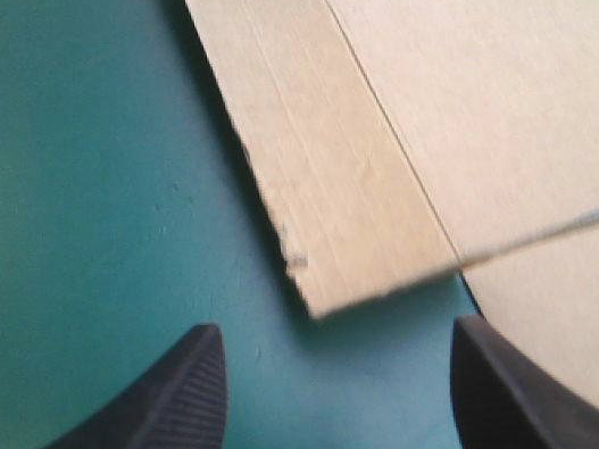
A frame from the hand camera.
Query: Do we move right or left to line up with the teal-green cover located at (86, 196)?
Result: Left
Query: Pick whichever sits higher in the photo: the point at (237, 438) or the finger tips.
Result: The finger tips
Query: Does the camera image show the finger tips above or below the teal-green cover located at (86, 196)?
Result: Below
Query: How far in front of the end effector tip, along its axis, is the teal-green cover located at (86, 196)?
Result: 161 mm
